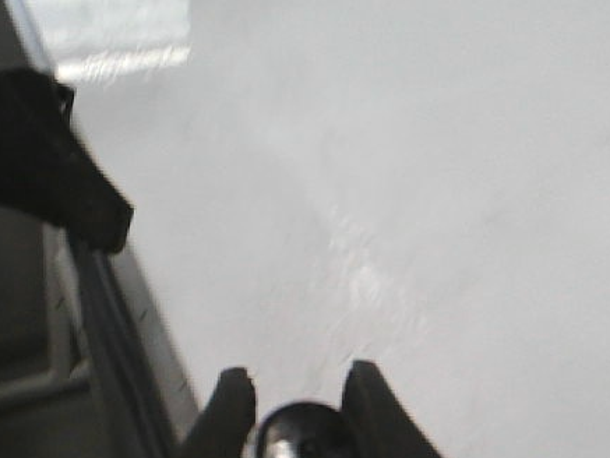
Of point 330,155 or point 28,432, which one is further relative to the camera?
point 28,432

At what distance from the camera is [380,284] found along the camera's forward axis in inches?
14.04

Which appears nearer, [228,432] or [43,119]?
[228,432]

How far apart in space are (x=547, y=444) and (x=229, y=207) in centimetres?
23.8

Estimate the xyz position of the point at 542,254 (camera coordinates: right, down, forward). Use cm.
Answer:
(10.8, 1.2, 31.6)

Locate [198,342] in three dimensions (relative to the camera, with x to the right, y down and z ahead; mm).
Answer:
(-64, 68, 408)

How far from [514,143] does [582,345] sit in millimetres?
107

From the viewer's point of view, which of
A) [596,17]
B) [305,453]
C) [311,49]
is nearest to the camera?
[305,453]

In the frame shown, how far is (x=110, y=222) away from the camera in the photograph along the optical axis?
0.788 ft

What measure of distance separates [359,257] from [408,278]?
0.107 feet

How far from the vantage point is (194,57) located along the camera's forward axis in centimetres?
51.8

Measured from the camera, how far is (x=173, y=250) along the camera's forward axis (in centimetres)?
45.2

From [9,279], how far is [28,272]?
3.8 cm

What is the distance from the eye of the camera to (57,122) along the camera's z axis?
24.4 centimetres

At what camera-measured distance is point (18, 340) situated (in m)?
1.267

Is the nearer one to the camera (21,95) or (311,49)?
(21,95)

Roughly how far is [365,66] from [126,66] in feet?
0.777

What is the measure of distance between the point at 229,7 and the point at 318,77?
12.2cm

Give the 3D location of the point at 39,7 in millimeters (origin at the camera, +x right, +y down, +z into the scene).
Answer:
(-266, -222, 684)

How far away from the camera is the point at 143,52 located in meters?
0.559

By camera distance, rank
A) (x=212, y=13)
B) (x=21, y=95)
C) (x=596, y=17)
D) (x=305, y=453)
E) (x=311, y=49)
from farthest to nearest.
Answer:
(x=212, y=13)
(x=311, y=49)
(x=596, y=17)
(x=21, y=95)
(x=305, y=453)

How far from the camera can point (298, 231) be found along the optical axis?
40.2 cm

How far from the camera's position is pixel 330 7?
455 mm
